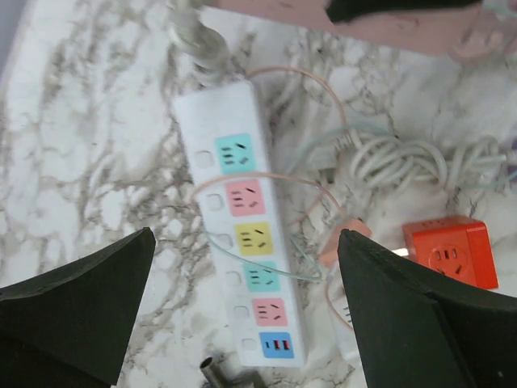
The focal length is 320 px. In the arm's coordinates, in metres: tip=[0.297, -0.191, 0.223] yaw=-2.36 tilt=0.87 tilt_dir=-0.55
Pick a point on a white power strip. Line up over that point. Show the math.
White power strip: pixel (221, 120)
Going straight down, the gripper lands at: (306, 206)
Gap right in the image ≈ -0.064 m
Gap up in the image ≈ 0.082 m
Image right, in the arm's axes = (cos(yaw), sin(yaw)) = (cos(-2.36), sin(-2.36)) = (-0.710, -0.704)
Image up, in the arm's axes = (-sin(yaw), cos(yaw)) = (0.704, -0.710)
Move = gap right × image right + gap up × image up = -0.064 × (-0.710, -0.704) + 0.082 × (0.704, -0.710) = (0.103, -0.013) m
New position = tip + move = (0.297, -0.191) + (0.103, -0.013) = (0.400, -0.204) m
Distance to move = √(0.103² + (-0.013)²) = 0.104 m
Lined up before the move (within 0.02 m)? 0.104 ≥ 0.02, so no
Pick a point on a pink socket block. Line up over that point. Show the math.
Pink socket block: pixel (268, 309)
Going straight down, the gripper lands at: (306, 206)
Gap right in the image ≈ -0.033 m
Gap up in the image ≈ -0.104 m
Image right, in the arm's axes = (cos(yaw), sin(yaw)) = (cos(-2.36), sin(-2.36)) = (-0.710, -0.704)
Image up, in the arm's axes = (-sin(yaw), cos(yaw)) = (0.704, -0.710)
Move = gap right × image right + gap up × image up = -0.033 × (-0.710, -0.704) + (-0.104) × (0.704, -0.710) = (-0.050, 0.097) m
New position = tip + move = (0.297, -0.191) + (-0.050, 0.097) = (0.247, -0.094) m
Distance to move = √((-0.050)² + 0.097²) = 0.109 m
Lined up before the move (within 0.02 m)? 0.109 ≥ 0.02, so no
